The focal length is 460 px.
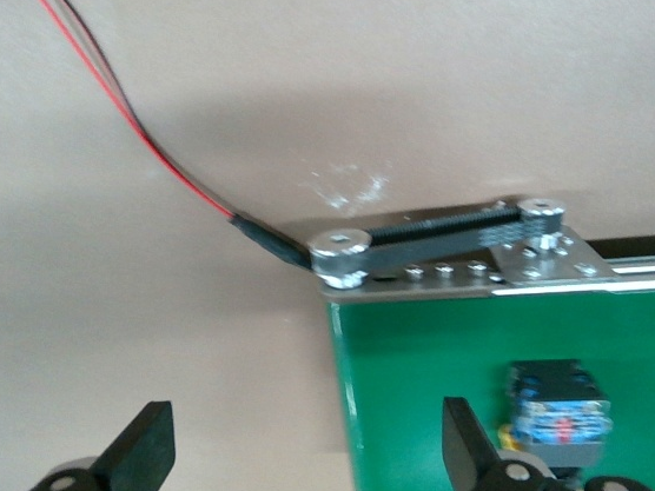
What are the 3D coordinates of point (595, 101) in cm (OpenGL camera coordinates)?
(14.0, 7.5, -23.1)

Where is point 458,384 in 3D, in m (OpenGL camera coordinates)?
(0.066, -0.069, -0.227)

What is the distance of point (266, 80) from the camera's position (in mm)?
245

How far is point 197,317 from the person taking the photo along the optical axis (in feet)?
1.027

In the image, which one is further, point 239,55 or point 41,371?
point 41,371

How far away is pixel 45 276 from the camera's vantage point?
0.313 m

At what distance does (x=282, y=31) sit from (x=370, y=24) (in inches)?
1.80

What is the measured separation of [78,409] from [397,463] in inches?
10.08

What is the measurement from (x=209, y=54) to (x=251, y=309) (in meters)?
0.158

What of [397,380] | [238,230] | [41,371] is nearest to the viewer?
[397,380]

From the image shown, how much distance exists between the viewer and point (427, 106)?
0.241 meters

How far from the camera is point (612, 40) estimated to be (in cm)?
21.9

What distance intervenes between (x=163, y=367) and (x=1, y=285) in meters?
0.124

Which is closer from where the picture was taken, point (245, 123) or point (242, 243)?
point (245, 123)

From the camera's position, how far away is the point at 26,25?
0.811 feet

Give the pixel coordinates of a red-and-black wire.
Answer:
[131, 115]

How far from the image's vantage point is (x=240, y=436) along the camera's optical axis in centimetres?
35.4

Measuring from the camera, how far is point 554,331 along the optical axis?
0.209 m
